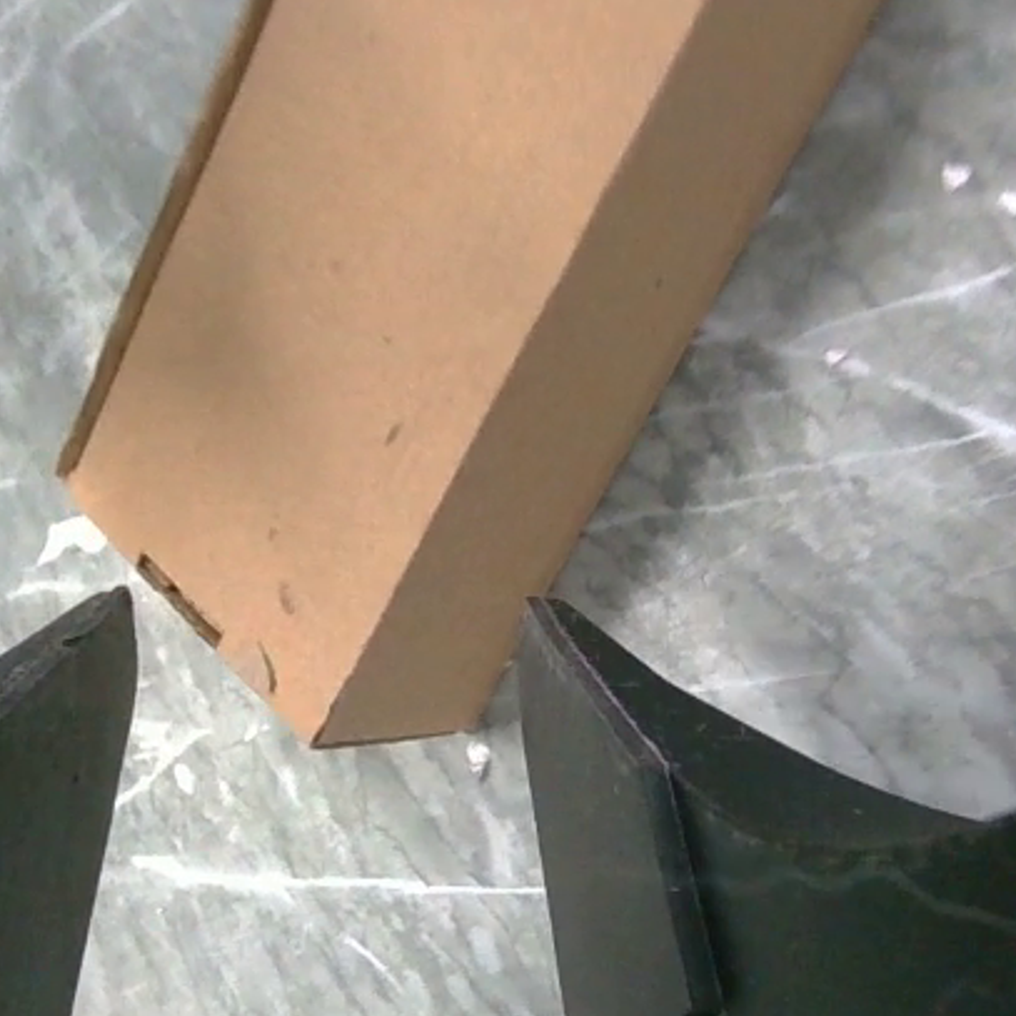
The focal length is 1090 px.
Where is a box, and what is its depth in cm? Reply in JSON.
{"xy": [530, 78], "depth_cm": 17.9}
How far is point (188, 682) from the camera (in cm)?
29.4
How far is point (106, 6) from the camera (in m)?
0.338
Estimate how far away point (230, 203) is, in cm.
22.1
